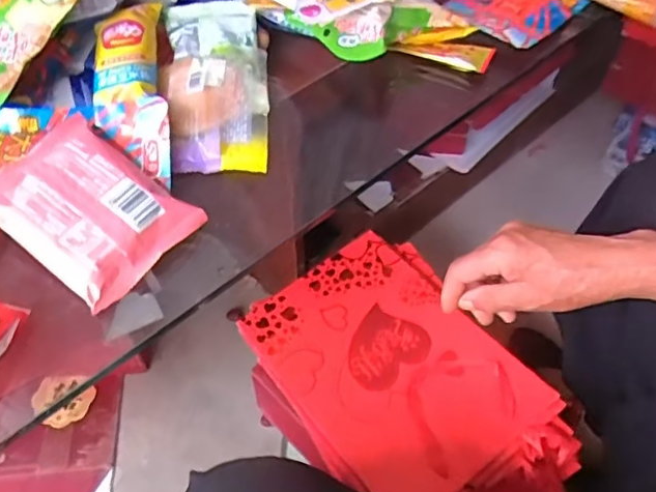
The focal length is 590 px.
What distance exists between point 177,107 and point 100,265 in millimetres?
166

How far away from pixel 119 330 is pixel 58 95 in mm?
302

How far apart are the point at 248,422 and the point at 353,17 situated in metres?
0.614

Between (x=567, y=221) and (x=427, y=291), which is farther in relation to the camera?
(x=567, y=221)

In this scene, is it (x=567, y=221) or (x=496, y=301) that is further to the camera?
(x=567, y=221)

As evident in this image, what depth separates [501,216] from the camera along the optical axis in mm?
1197

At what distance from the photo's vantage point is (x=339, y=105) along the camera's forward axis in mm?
652

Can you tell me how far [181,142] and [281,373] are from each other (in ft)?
0.816

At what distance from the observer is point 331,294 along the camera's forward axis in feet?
2.122

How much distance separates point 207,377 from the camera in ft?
2.908

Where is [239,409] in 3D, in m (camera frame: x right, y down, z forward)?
(-0.133, 0.246, 0.894)

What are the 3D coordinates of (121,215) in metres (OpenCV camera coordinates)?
(-0.147, -0.021, 0.416)

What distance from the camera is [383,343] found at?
604mm

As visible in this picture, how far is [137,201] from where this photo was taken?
423 millimetres

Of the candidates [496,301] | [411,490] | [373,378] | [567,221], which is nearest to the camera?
[496,301]

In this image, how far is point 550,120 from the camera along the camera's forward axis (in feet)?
3.585

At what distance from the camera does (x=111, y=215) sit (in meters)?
0.414

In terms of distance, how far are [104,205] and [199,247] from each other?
580 mm

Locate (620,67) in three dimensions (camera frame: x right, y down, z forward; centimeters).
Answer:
(45.7, -28.0, 94.2)

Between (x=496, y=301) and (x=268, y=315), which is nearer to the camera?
(x=496, y=301)

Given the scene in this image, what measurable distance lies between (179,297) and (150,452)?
0.271 metres

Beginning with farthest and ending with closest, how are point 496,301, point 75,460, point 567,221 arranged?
point 567,221 → point 75,460 → point 496,301

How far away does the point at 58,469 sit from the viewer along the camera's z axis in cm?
79.5
